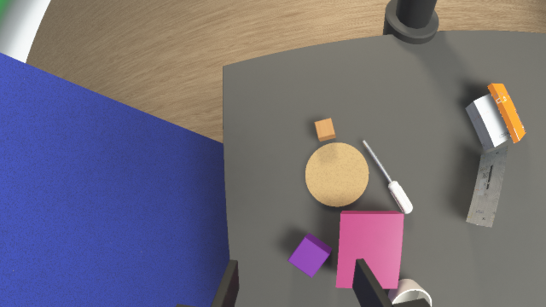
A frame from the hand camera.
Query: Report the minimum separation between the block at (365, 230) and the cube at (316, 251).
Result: 0.4 in
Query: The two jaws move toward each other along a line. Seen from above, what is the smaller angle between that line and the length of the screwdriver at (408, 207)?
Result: 58 degrees
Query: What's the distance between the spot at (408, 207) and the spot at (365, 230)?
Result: 2.9 in
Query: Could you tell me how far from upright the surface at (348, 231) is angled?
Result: 90 degrees
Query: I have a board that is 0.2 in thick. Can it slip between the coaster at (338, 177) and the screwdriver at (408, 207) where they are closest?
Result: yes
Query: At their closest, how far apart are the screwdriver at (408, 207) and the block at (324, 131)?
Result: 1.4 in
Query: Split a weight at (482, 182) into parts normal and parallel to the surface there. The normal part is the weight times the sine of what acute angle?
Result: 0 degrees
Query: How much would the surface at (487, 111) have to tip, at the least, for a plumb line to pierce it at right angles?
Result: 0 degrees
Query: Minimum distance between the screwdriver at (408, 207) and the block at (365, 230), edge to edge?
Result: 0.2 in
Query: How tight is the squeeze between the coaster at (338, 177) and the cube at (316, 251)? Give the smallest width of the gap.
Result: 1.8 in
